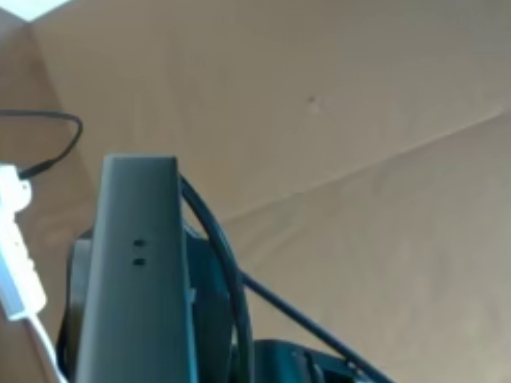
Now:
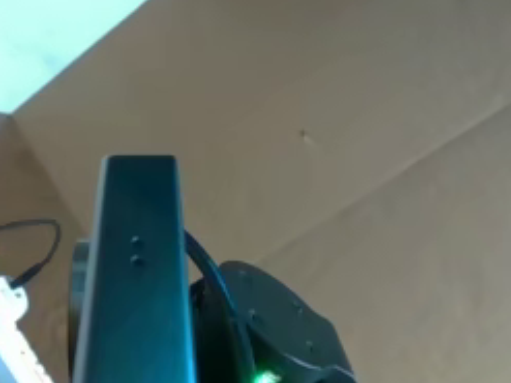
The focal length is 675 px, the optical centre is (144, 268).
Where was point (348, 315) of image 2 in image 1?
[317, 281]
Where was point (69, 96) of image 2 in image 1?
[91, 16]
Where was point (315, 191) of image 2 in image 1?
[311, 157]
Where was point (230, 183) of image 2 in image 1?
[232, 133]
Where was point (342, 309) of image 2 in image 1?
[312, 274]
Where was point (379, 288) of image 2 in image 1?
[351, 261]
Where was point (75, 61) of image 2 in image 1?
out of view
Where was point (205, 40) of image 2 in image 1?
out of view
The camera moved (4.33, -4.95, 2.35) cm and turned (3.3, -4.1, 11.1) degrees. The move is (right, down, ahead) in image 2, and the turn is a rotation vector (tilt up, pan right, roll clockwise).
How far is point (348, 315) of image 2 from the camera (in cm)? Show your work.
In image 1: (317, 281)
Lens distortion: small
Corrected for the turn = (317, 281) rotated by (-3.3, 4.1, -11.1) degrees = (373, 281)
Shift in y = 281 − 315 = -34 px
Pixels from centre = 281 − 268 = 13 px
Depth = (focal length × move down − pixels from centre × move ahead) / shift = (675 × (-4.95) − 13 × 2.35) / (-34) = (-3341.25 − 30.55) / (-34) = -3371.8 / (-34) = 99.2 cm
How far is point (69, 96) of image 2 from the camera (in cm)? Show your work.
In image 1: (91, 16)
Lens distortion: small
Corrected for the turn = (91, 16) rotated by (-3.3, 4.1, -11.1) degrees = (97, 70)
Shift in x = 97 − 69 = 28 px
Pixels from centre = 97 − 144 = -47 px
Depth = (focal length × move right − pixels from centre × move ahead) / shift = (675 × 4.33 − (-47) × 2.35) / 28 = (2922.75 − (-110.45)) / 28 = 3033.2 / 28 = 108.3 cm
